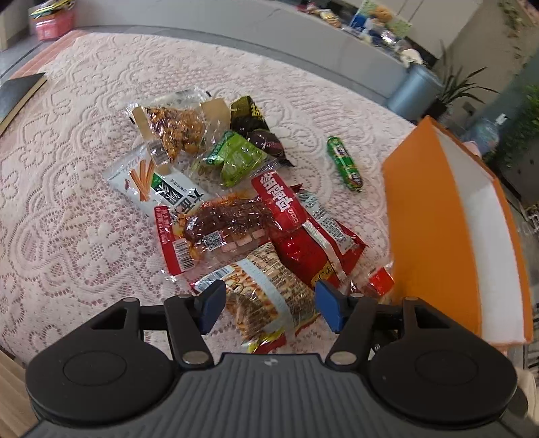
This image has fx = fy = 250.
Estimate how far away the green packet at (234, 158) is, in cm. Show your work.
Real size ~ 4.2 cm
Opposite edges: (218, 141), (249, 173)
Apparent size = sqrt((249 - 218)**2 + (173 - 141)**2) = 45 px
Depth = focal length * real size / apparent size = 250 * 4.2 / 45 = 23.3 cm
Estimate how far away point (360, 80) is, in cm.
142.4
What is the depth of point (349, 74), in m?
1.406
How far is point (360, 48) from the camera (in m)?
1.218
